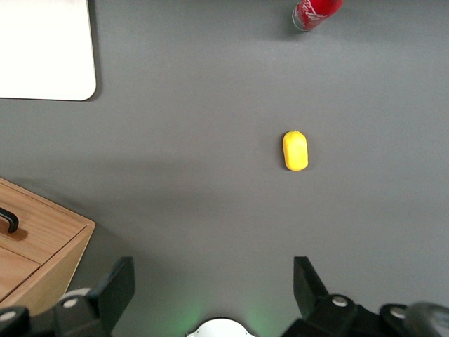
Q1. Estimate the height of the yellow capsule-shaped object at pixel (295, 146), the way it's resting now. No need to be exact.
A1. Approx. 39 millimeters.

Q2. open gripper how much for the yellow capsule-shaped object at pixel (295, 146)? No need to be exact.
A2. Approx. 42 millimeters.

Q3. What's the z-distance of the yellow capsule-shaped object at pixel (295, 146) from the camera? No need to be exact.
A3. Approx. 519 millimeters.

